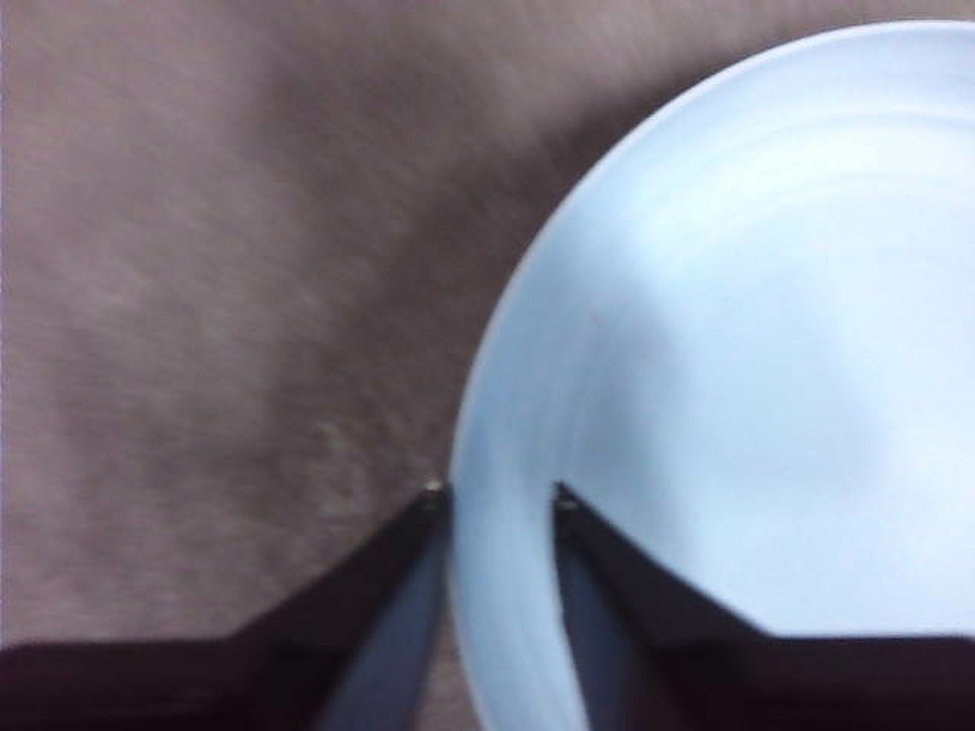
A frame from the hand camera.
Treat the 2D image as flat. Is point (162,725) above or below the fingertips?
below
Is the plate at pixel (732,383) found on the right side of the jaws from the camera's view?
yes
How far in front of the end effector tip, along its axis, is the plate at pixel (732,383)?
1.9 inches
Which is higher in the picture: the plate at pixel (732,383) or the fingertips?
the plate at pixel (732,383)
